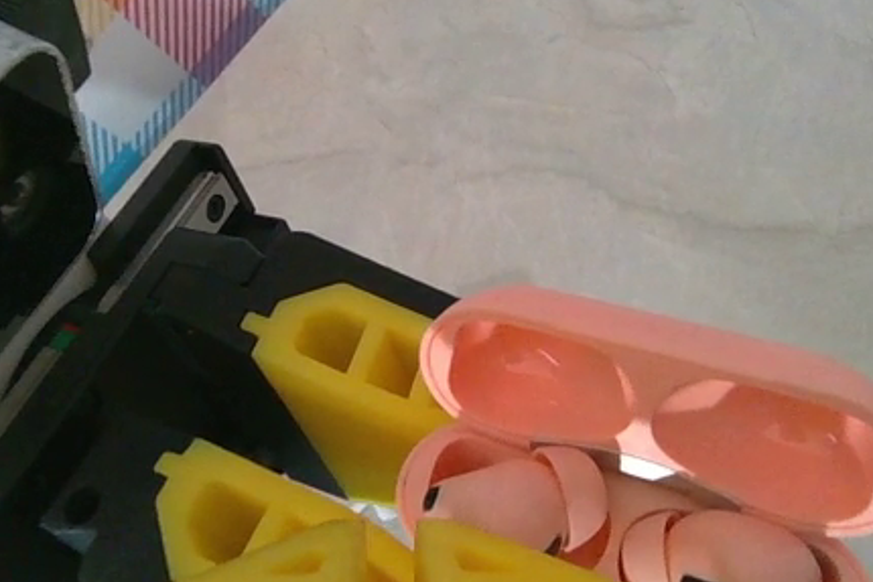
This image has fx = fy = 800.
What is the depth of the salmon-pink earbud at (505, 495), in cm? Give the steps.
True size ≈ 1.6 cm
Edges: (446, 478), (565, 513)
Size in pixels = sqrt((565 - 446)^2 + (513 - 478)^2) = 124 px
Depth = focal length * true size / size in pixels = 800 * 1.6 / 124 = 10.3 cm
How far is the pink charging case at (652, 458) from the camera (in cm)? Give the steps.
True size ≈ 5.6 cm
Edges: (420, 364), (845, 536)
Size in pixels = sqrt((845 - 420)^2 + (536 - 364)^2) = 458 px
Depth = focal length * true size / size in pixels = 800 * 5.6 / 458 = 9.8 cm
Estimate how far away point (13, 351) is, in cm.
13.2
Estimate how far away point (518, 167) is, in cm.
49.3
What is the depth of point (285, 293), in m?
0.13
